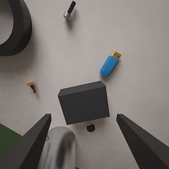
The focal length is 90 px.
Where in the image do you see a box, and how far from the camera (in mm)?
(84, 102), 147 mm

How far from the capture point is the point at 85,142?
21.3cm

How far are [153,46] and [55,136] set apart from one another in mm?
239

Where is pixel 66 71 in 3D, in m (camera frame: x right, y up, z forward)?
(-0.034, 0.024, 0.160)

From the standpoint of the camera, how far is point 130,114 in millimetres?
201

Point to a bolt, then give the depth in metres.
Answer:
(32, 86), 0.155 metres

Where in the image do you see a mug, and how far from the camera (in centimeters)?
(58,152), 14.0 centimeters

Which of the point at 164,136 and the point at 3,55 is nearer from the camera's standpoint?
the point at 3,55

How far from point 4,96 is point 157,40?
294 mm

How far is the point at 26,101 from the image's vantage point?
0.554 ft

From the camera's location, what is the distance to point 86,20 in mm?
142

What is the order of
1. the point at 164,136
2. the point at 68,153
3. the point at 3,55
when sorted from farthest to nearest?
the point at 164,136
the point at 68,153
the point at 3,55

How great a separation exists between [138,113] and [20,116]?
25.2 centimetres

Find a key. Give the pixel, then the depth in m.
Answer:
(90, 127), 0.197 m

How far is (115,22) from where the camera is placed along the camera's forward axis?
0.15 meters

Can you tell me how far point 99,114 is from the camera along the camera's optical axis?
0.511 feet

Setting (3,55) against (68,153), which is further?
(68,153)

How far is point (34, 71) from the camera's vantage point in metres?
0.15

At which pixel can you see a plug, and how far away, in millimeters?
(110, 63), 155 millimeters

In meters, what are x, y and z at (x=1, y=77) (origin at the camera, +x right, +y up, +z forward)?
(-0.152, 0.013, 0.151)

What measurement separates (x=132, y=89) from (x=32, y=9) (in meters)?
0.22

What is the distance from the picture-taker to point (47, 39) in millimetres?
143
